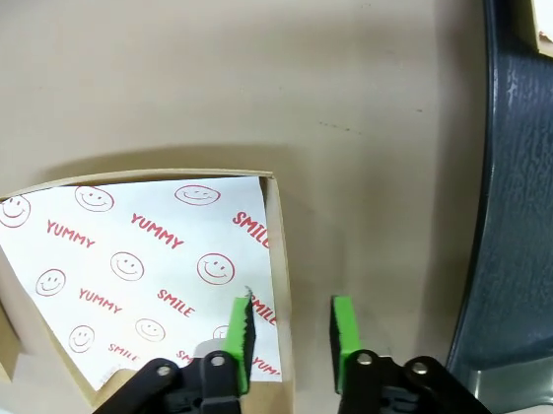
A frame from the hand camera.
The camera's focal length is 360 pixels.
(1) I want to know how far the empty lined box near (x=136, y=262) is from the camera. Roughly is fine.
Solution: 6 inches
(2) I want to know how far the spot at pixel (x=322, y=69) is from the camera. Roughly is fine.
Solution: 5 inches
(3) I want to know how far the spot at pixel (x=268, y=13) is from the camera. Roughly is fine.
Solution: 5 inches
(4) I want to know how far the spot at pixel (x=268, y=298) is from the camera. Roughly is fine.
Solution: 6 inches
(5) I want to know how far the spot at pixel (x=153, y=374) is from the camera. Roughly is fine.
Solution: 4 inches
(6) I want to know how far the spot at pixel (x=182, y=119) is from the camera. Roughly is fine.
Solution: 5 inches
